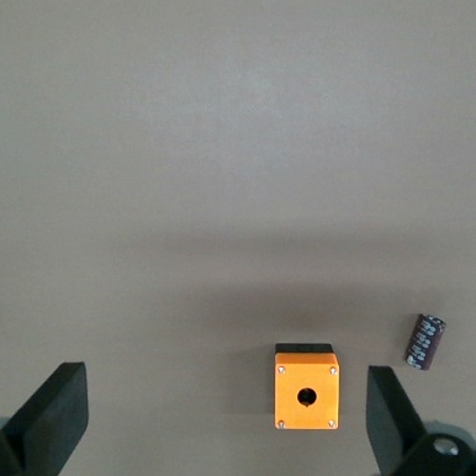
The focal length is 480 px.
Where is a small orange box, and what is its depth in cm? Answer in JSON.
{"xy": [305, 371], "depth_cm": 53.7}
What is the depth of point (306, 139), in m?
0.571
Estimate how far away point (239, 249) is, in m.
0.586
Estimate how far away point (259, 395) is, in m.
0.605
